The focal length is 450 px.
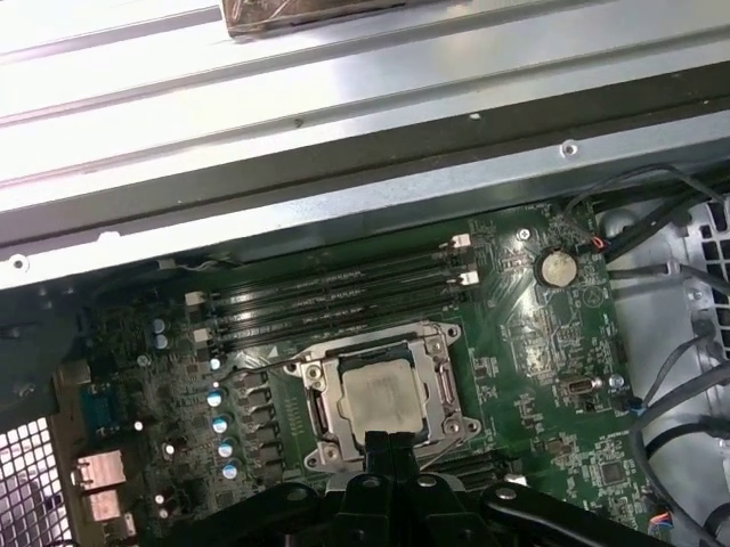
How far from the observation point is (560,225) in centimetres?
26.1

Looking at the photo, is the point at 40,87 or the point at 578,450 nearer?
the point at 578,450

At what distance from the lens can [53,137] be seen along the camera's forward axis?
0.927 feet

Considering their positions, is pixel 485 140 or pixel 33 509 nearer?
pixel 485 140

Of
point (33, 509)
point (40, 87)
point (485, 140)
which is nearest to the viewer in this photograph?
point (485, 140)

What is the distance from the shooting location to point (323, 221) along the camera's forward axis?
115mm

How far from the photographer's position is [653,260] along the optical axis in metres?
0.28

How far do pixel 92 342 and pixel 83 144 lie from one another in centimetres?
12.7

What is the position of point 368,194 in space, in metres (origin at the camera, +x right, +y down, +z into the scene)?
(0.002, -0.021, 0.111)

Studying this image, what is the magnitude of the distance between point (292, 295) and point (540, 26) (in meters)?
0.23

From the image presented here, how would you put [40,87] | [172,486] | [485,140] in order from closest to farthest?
1. [485,140]
2. [172,486]
3. [40,87]

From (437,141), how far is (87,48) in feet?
0.93

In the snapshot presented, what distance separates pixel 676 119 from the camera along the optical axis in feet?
0.37

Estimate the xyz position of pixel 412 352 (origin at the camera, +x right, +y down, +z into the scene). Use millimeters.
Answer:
(28, 41, 252)

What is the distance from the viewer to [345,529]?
3.55 inches

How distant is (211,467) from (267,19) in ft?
0.89

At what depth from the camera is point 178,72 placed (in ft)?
0.93

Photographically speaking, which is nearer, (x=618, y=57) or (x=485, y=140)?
(x=485, y=140)

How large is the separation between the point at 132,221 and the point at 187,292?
15.5 cm

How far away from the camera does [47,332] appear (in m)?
0.20

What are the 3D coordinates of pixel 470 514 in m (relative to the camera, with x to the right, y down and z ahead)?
(0.023, 0.050, 0.095)

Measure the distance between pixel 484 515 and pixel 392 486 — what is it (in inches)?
0.91

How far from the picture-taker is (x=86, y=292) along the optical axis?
0.705 feet
